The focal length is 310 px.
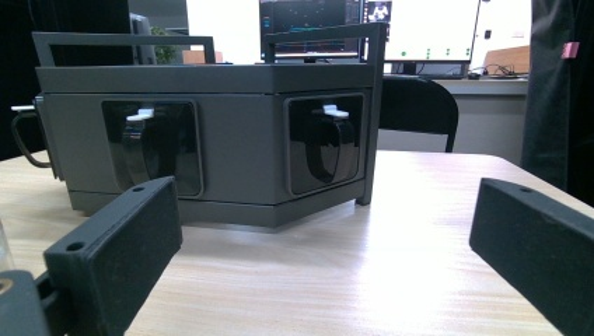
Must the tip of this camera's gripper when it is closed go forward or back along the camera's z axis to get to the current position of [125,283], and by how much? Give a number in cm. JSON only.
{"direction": "back", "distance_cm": 4.6}

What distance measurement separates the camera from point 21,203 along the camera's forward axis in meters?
0.348

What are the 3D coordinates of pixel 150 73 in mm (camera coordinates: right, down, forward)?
(-119, -79, 248)

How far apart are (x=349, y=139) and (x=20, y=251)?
0.960 feet

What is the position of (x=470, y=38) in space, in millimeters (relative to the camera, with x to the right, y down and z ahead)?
(932, -698, 1613)

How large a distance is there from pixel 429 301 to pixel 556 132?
4.337 feet

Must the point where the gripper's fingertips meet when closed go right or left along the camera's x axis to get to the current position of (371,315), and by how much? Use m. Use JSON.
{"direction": "right", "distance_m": 0.039}

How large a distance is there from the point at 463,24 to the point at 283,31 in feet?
3.275

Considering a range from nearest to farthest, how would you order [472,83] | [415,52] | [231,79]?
[231,79] → [472,83] → [415,52]

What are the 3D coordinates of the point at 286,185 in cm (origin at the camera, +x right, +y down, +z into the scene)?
(-0.8, 1.4, 25.4)

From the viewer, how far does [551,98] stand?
112.9 cm

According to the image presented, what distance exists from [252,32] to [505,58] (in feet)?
10.299

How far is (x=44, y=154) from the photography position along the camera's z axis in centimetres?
55.6

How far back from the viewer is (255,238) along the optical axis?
0.910ft

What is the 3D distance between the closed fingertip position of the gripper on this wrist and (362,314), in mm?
118

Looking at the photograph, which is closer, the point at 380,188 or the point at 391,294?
the point at 391,294

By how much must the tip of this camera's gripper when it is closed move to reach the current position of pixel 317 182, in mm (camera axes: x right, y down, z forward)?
(11, 4, 163)

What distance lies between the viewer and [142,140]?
9.37 inches

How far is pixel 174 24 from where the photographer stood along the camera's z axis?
16.021ft

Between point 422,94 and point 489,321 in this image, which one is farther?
point 422,94

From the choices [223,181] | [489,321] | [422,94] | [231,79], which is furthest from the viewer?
[422,94]

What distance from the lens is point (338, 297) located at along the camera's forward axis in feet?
0.671

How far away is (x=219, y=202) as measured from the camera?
269mm

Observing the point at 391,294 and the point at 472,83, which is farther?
the point at 472,83

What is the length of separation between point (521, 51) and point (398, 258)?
212.2 cm

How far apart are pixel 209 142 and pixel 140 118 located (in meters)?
0.056

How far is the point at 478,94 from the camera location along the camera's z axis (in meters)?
1.485
